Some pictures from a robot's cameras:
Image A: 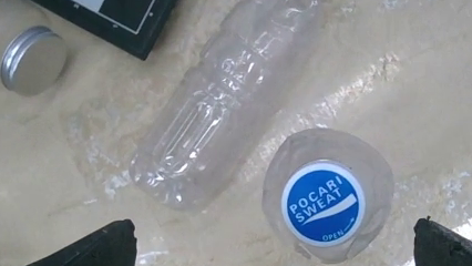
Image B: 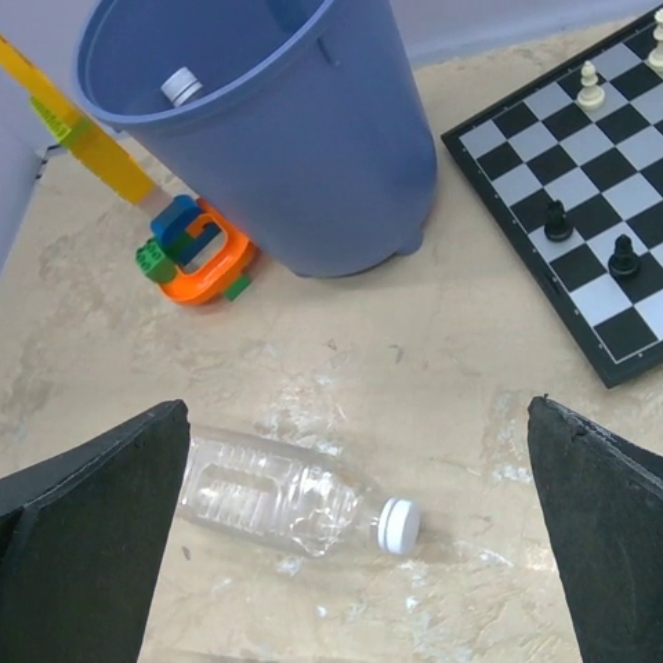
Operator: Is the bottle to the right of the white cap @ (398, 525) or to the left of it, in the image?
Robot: Left
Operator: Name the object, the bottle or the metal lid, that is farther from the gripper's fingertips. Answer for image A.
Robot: The metal lid
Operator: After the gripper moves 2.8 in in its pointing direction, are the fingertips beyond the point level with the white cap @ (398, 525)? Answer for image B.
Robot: No
